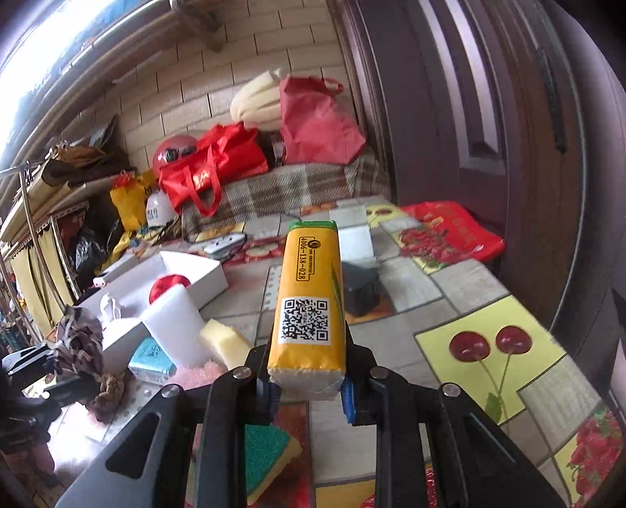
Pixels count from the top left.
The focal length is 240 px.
Width-wise, the yellow tissue pack seen at (308, 305) comes in at 23 mm.
From the camera's viewpoint, the closer of the green-topped sponge seen at (270, 453) and the yellow tissue pack seen at (308, 305) is the yellow tissue pack.
